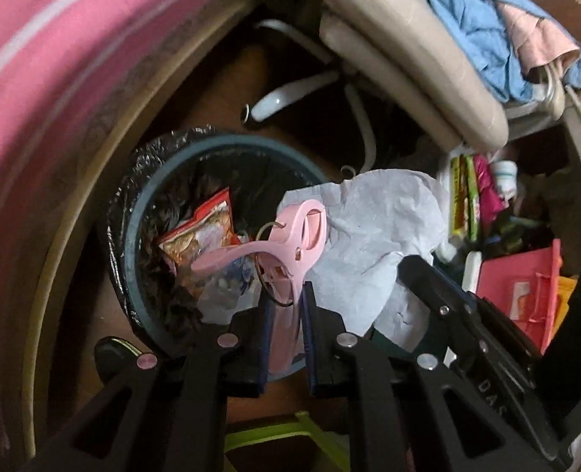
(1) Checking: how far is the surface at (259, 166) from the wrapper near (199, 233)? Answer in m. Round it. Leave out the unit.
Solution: 0.15
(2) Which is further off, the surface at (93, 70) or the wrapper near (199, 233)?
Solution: wrapper near (199, 233)
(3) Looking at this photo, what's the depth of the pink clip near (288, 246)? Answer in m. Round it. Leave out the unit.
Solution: 0.12
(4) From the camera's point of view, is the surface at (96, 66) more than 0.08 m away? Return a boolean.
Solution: True
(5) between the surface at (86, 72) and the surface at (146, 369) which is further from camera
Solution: surface at (86, 72)
